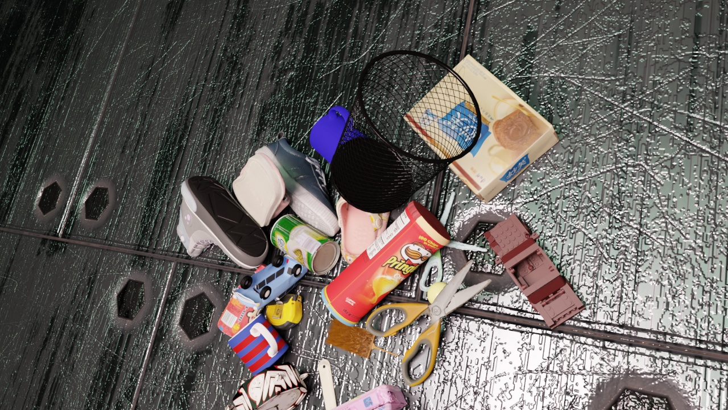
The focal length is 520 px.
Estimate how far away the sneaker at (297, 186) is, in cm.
97.3
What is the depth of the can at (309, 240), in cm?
93.6
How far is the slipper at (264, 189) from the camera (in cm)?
94.2
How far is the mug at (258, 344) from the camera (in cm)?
88.7
